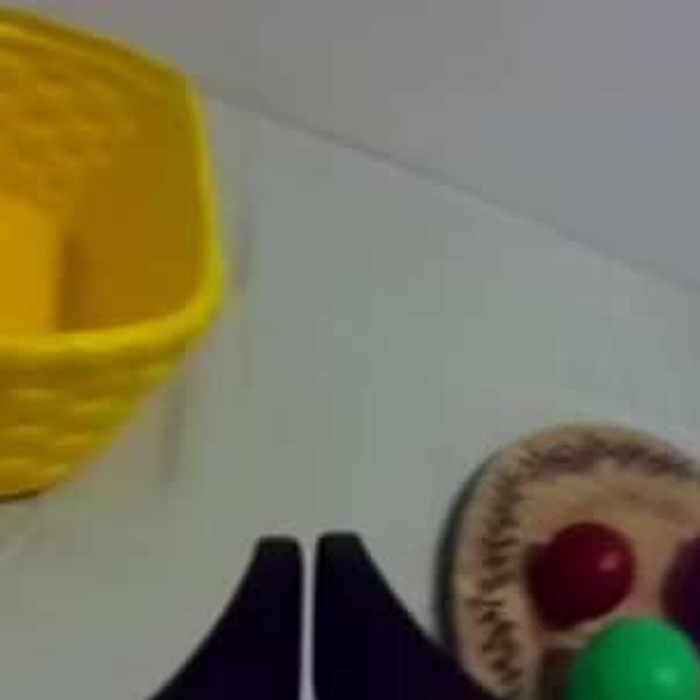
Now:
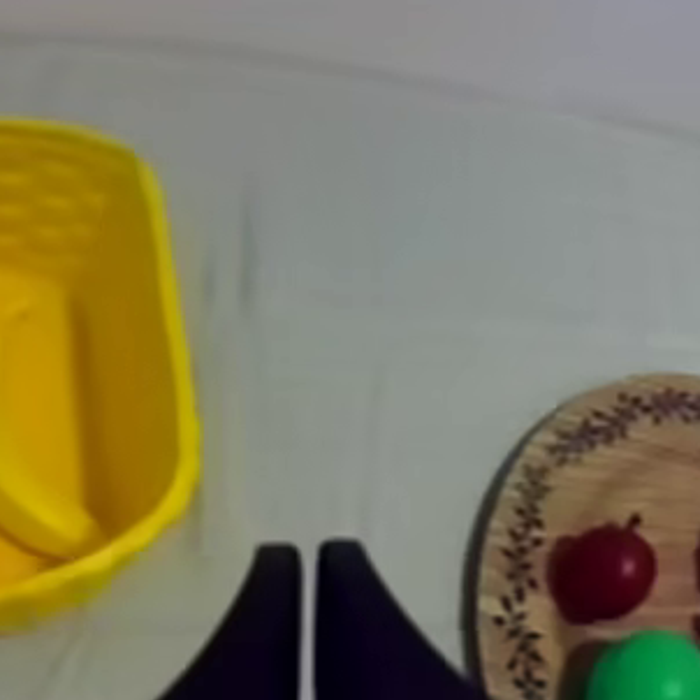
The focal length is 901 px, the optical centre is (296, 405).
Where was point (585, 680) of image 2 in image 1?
[561, 681]
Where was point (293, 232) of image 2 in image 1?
[285, 246]
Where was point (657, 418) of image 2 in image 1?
[620, 463]
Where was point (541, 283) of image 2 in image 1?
[510, 340]
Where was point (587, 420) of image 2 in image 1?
[556, 448]
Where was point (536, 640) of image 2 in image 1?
[512, 630]
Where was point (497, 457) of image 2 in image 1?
[468, 466]
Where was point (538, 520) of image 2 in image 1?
[514, 521]
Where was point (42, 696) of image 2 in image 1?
out of view
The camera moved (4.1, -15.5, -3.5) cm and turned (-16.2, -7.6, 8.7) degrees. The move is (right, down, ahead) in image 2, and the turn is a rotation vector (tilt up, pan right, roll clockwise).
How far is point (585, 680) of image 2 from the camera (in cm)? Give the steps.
Match in image 1: (561, 681)
Lens distortion: too large to triangulate
Estimated depth ≈ 45.3 cm
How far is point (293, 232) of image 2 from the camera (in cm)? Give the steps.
Match in image 1: (285, 246)
Lens distortion: small
Without the rotation = (285, 246) rotated by (16.2, 7.6, -8.7) degrees = (363, -45)
Shift in y = -45 - 232 = -277 px
Pixels from centre = -45 - 405 = -450 px
Depth = (focal length × move down - pixels from centre × move ahead) / shift = (901 × (-15.5) - (-450) × (-3.5)) / (-277) = (-13965.5 - 1575) / (-277) = -15540.5 / (-277) = 56.1 cm
